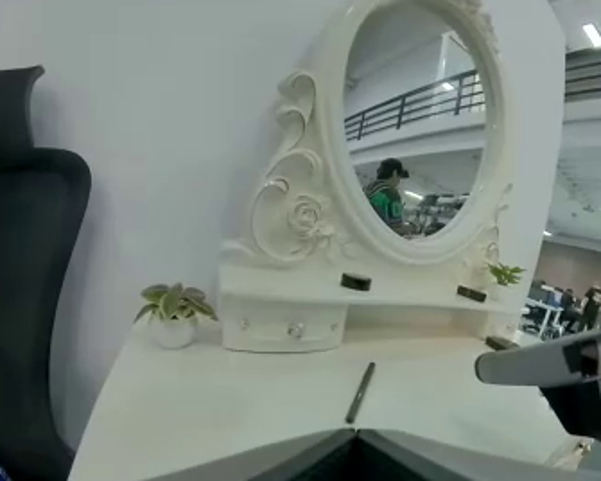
The camera is separated from the point at <460, 456> by 59 mm.
The camera is separated from the point at <400, 146> by 4352 mm.
The camera is separated from the pencil near <361, 392> by 270 mm.
